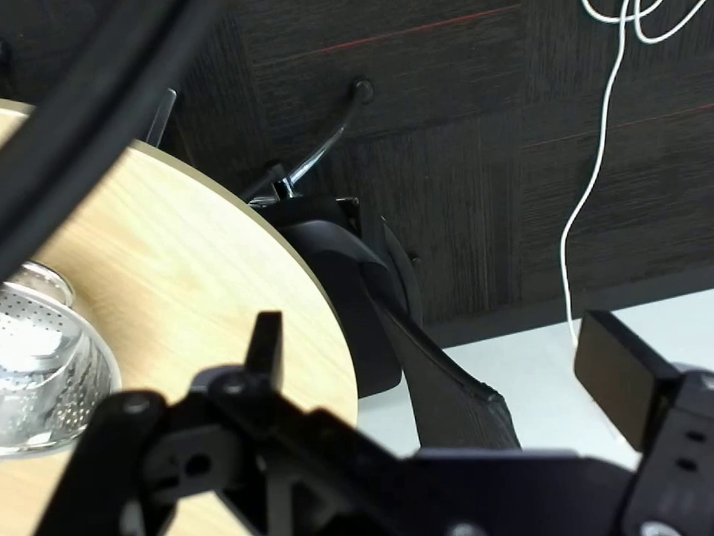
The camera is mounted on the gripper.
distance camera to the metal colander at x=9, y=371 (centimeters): 59
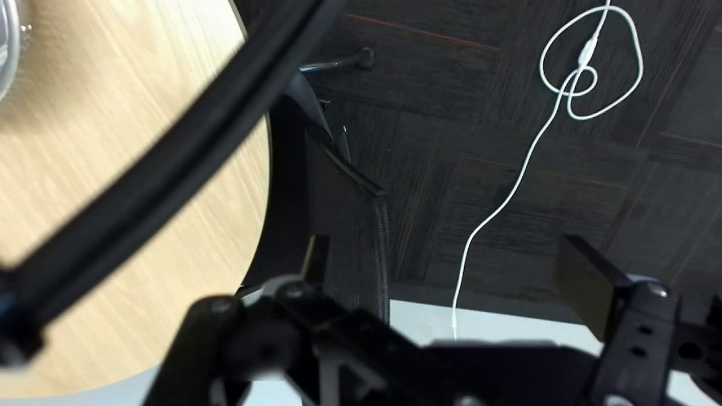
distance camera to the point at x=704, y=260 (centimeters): 158
